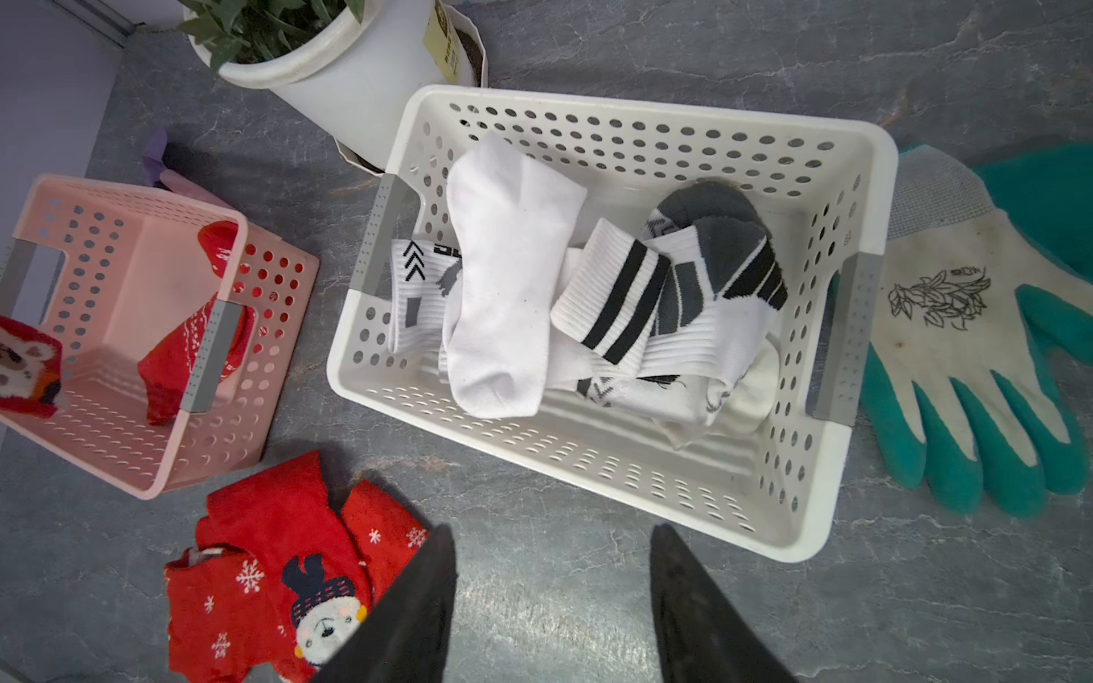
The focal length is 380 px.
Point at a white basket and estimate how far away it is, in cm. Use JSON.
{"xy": [753, 489], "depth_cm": 24.2}
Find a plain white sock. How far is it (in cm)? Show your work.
Location: (514, 202)
Edge pixels: (468, 413), (524, 156)
Size in the image = √((524 − 468)² + (413 − 156)²) = 263 px
Actual size ≈ 16.1 cm
Distance from the camera = focal length × actual size ÷ size in the image = 380 × 16.1 ÷ 263 = 23.3 cm
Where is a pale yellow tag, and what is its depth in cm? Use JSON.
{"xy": [442, 38], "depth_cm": 28.5}
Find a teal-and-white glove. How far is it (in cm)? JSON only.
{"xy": [973, 423], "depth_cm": 21.4}
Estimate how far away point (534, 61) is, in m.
0.347
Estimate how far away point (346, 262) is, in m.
0.364
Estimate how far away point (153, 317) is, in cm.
41.0
